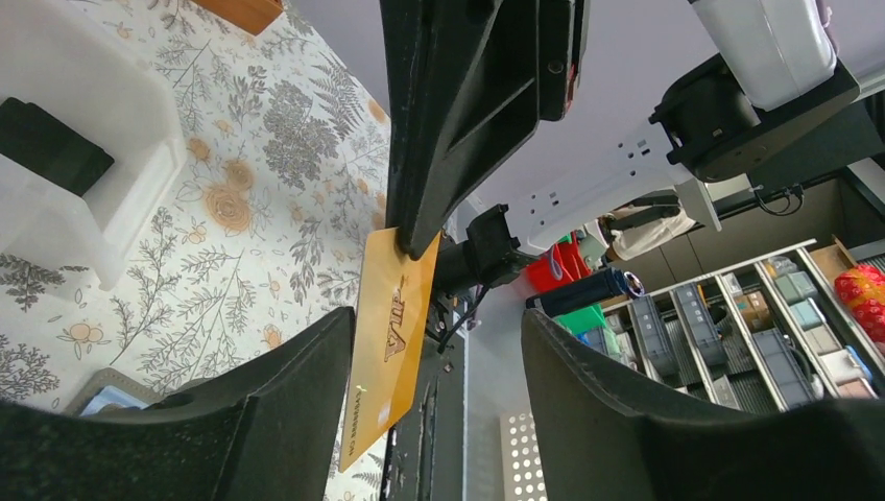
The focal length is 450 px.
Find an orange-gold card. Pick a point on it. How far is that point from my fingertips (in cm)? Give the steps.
Where the fingertips would meet: at (438, 311), depth ~ 14.9 cm
Orange-gold card: at (398, 277), depth ~ 15.6 cm
Forward = object depth - fingertip depth = 15.6 - 14.9 = 0.7 cm
Right of the fingertips ~ -1.4 cm
Down from the fingertips ~ -1.1 cm
Distance = sqrt(forward**2 + right**2 + down**2) = sqrt(0.7**2 + (-1.4)**2 + (-1.1)**2) = 1.9 cm
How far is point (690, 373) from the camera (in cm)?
415.6
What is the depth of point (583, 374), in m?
0.089
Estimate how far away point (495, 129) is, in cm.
17.8
